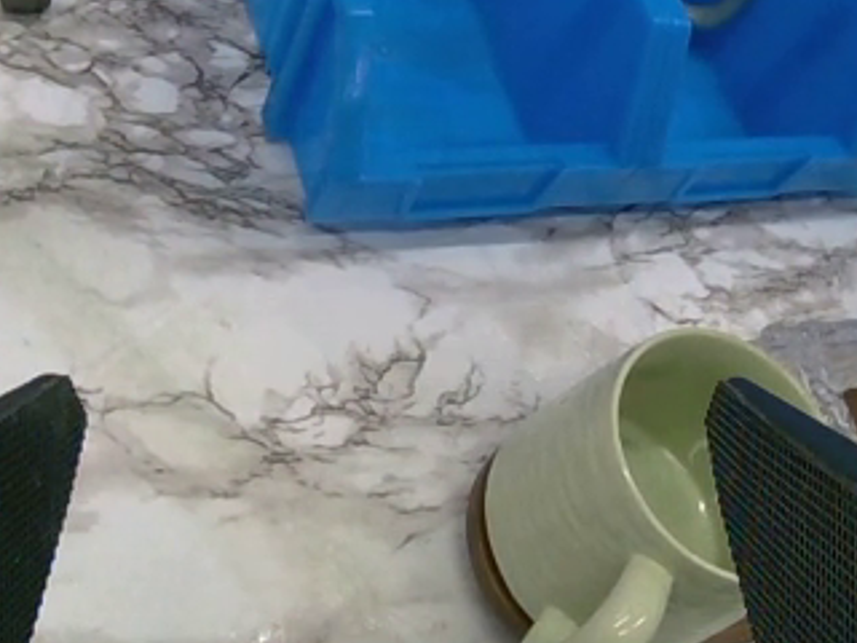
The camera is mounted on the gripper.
Input: would 200 millimetres of forward travel leave the gripper short of the pale green mug seen at column 606, row 537
Yes or no?
Output: No.
Input: Does the pale green mug seen at column 606, row 537 lie left or right of the jaws?
Output: Right.
Input: What is the lateral distance, with direction, from the gripper tips to the blue bin seen at column 480, row 46? [millimetres] Roughly is fine. Say it as you would aloud.
Output: Right: twenty-nine millimetres.
Input: Tell me whether the jaws would still fall short of the blue bin seen at column 480, row 46 once pushed 260 millimetres along their axis. Yes or no?
Output: Yes.
